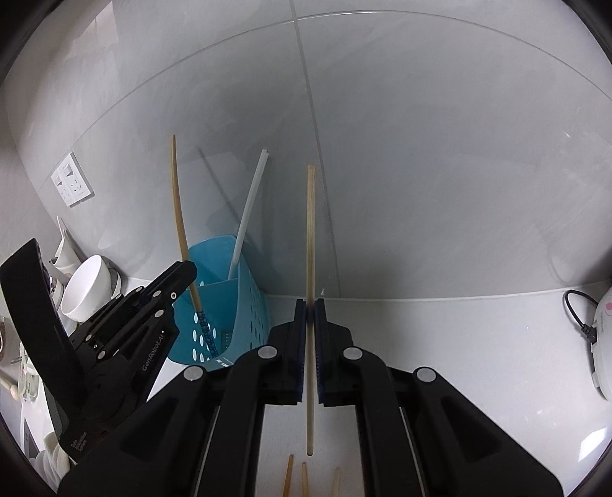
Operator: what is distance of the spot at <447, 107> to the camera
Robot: 13.1 cm
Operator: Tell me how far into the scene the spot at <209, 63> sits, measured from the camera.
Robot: 13.0 cm
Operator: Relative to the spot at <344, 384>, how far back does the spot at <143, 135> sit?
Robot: 11.3 cm
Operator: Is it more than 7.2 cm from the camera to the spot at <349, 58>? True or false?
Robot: true
